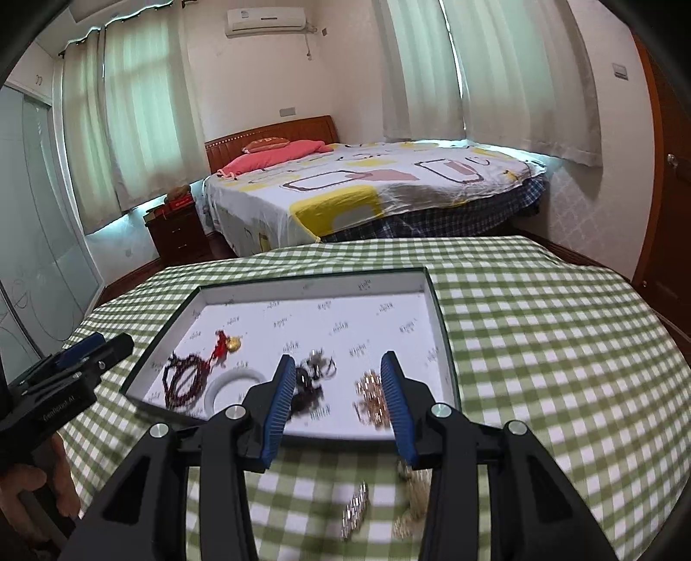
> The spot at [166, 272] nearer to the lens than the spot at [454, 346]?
no
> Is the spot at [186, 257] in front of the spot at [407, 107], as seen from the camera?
no
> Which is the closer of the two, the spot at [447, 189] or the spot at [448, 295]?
the spot at [448, 295]
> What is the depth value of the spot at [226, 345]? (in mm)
roughly 292 millimeters
